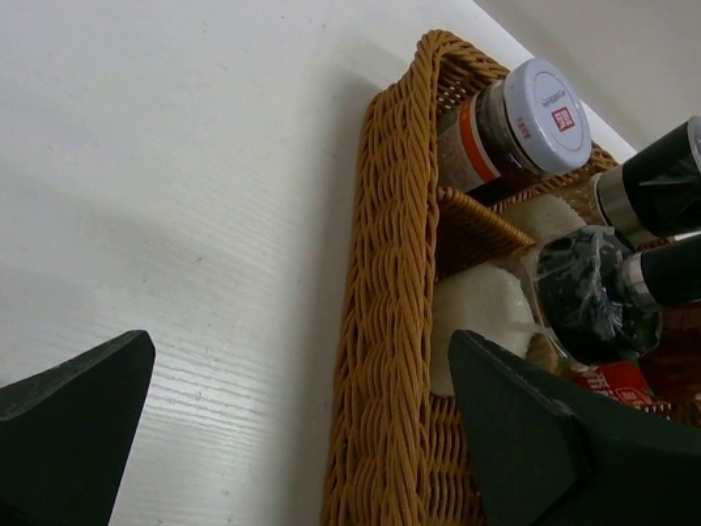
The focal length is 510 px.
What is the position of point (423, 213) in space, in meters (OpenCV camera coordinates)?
(0.033, -0.023, 0.242)

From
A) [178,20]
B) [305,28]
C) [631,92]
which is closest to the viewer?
[178,20]

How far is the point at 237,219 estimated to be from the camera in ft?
0.827

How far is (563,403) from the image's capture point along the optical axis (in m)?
0.089

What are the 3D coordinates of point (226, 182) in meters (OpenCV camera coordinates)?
(-0.062, -0.040, 0.255)

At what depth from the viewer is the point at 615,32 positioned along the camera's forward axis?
55.4cm

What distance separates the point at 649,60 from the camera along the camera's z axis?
578 mm

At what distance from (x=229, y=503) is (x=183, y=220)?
4.94 inches

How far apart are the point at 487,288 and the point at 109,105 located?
7.63 inches

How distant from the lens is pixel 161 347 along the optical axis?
0.676ft

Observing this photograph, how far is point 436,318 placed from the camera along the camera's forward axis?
0.846ft

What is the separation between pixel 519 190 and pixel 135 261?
205 mm

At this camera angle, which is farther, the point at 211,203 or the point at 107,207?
the point at 211,203

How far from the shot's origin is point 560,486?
0.269 ft

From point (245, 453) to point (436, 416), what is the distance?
4.35 inches

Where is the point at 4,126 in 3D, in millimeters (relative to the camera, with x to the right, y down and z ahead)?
(-139, -55, 197)

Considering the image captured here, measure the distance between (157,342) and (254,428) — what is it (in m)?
0.057

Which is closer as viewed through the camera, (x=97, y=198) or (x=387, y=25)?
(x=97, y=198)

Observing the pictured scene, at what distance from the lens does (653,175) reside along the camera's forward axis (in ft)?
0.938

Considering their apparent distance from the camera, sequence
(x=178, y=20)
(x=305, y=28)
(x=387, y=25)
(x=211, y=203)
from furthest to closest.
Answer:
1. (x=387, y=25)
2. (x=305, y=28)
3. (x=178, y=20)
4. (x=211, y=203)

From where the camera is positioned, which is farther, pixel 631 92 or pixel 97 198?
pixel 631 92

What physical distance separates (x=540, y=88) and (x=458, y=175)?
5.8 centimetres

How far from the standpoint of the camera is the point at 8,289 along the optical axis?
0.584ft
